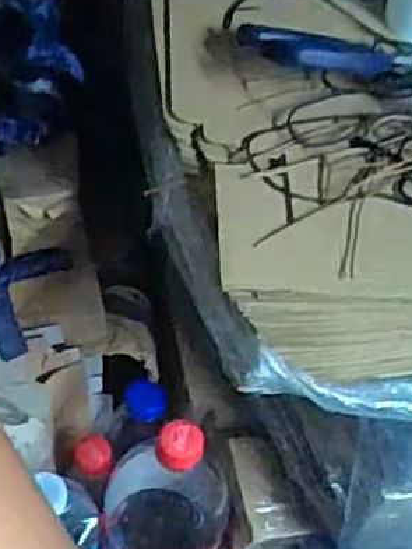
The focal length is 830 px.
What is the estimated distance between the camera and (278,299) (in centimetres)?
41.1

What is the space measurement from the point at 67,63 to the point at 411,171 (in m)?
0.240

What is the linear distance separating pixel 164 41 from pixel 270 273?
0.598 ft

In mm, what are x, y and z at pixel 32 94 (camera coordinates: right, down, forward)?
(-116, -119, 567)

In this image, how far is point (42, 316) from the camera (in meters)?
0.632

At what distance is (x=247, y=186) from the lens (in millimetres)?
449

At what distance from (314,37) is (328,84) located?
0.042m

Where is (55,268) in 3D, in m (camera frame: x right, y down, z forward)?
(-0.107, -0.004, 0.589)

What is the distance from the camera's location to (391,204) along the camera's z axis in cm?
45.0

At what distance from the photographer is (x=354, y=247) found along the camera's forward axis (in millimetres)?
428

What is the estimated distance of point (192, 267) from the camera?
0.442 meters

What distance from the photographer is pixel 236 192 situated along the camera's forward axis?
44.7 centimetres

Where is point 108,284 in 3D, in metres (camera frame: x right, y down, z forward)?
(-0.081, 0.009, 0.687)

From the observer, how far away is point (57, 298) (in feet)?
2.041

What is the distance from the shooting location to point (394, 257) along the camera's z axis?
0.427 meters

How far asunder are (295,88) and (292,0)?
0.086 m

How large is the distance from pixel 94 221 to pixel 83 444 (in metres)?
0.178
